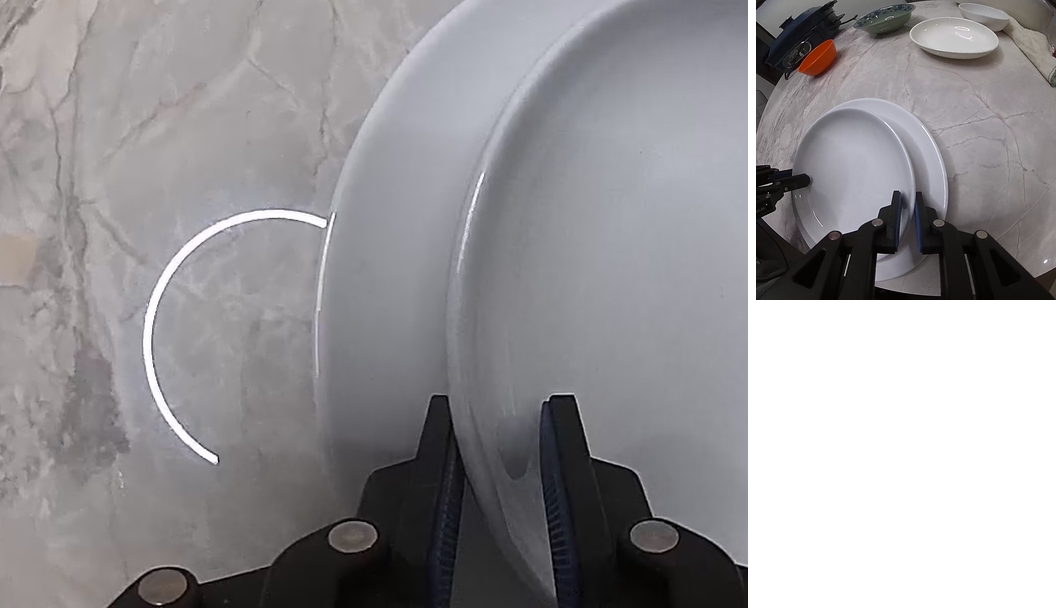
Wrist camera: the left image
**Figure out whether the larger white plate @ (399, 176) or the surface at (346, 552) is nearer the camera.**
surface at (346, 552)

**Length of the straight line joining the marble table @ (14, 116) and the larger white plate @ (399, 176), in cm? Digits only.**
11.1

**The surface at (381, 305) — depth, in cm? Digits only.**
12.1

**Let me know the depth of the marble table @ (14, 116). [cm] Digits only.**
14.6

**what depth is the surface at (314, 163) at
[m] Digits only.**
0.150

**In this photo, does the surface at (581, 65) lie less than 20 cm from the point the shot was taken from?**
Yep.

